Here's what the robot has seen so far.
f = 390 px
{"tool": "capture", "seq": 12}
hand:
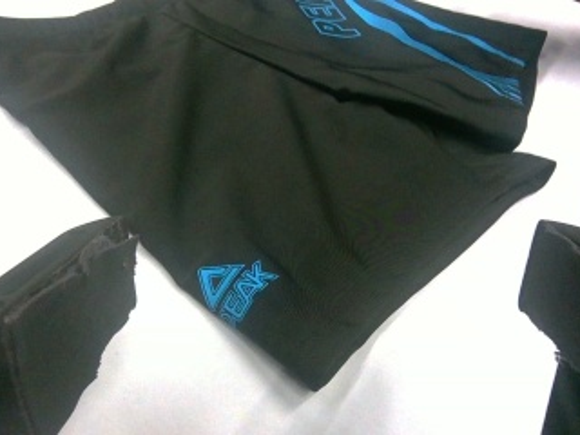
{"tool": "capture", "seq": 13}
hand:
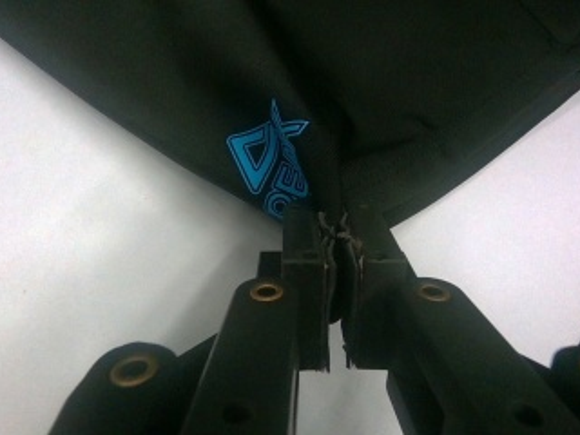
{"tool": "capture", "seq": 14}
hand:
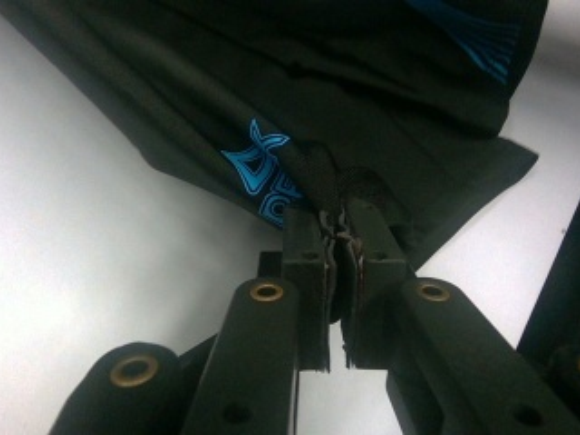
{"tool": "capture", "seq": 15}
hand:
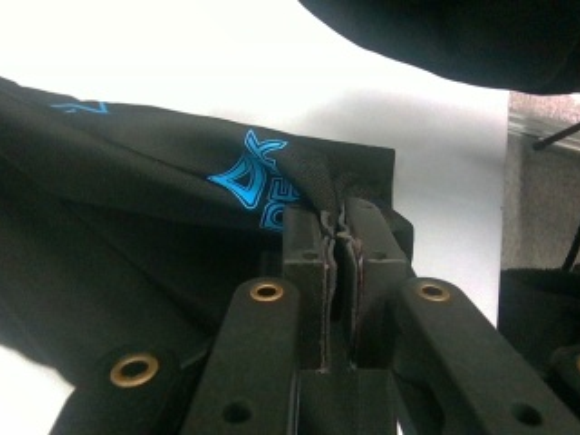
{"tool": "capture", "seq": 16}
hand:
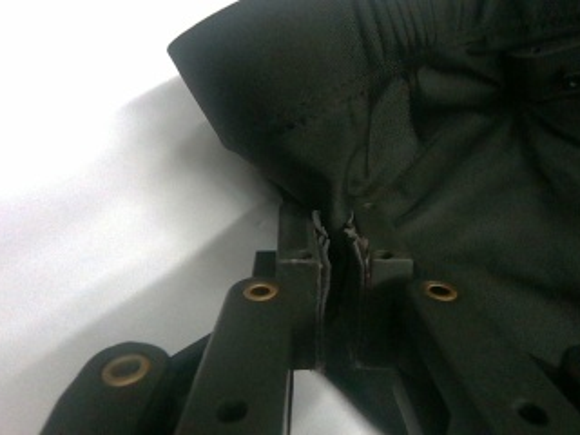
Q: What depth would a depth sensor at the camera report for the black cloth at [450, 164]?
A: 16.0 centimetres
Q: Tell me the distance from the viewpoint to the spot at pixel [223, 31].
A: 9.1 centimetres
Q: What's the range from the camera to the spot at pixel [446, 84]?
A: 16.0 centimetres
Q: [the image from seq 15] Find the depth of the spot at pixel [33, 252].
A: 22.4 centimetres
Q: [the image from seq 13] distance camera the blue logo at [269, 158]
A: 11.4 centimetres
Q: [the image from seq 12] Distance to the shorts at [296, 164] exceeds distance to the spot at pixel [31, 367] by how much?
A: 16.0 centimetres
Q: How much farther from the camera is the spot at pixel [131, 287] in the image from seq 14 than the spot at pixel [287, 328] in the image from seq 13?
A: 10.8 centimetres
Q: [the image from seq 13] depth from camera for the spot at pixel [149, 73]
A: 13.2 centimetres
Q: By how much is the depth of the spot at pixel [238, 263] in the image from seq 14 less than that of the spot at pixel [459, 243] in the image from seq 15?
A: 6.8 centimetres
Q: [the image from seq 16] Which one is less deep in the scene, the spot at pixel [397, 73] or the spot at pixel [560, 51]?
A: The spot at pixel [397, 73]
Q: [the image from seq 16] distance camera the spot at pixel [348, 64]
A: 10.6 centimetres
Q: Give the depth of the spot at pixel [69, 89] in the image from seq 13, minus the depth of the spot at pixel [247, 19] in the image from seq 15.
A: -23.0 centimetres
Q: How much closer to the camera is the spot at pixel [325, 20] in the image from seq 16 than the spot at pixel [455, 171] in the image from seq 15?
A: 17.7 centimetres
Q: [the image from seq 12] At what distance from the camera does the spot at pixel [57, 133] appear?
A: 21.6 centimetres
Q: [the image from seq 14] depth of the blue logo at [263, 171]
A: 12.4 centimetres
